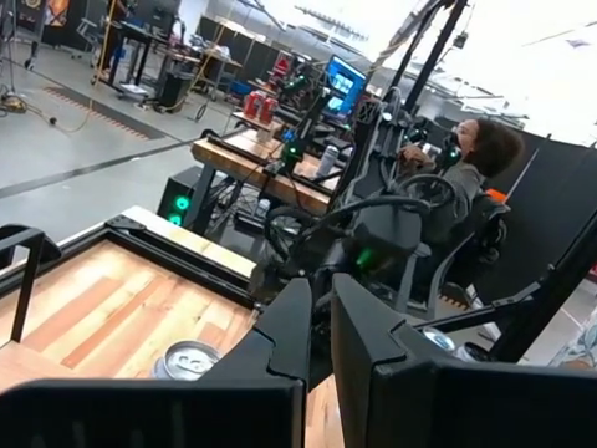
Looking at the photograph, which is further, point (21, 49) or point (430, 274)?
point (21, 49)

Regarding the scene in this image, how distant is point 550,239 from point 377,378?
3.577 m

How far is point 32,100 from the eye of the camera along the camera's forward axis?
4.001m

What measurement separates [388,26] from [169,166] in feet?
9.982

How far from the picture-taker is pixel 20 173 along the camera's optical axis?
260.2 cm

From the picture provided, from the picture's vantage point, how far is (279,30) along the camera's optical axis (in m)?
4.998

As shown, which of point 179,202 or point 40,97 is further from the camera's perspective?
point 40,97

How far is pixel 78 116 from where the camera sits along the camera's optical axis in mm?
4182

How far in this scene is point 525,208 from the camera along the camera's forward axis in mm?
3530

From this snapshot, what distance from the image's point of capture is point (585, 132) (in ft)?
13.981

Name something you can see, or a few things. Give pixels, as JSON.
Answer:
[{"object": "person", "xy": [480, 148]}]

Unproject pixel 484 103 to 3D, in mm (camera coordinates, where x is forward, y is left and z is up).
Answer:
(4796, -2146, 1391)

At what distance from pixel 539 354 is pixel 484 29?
3471 millimetres

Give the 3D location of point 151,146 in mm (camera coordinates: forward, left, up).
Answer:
(4325, 1617, 852)

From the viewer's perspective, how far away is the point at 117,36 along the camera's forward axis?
513.0 centimetres

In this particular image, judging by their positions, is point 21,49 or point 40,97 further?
point 21,49

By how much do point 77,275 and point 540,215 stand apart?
3554 mm

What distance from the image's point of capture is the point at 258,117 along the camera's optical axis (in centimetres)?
203.6
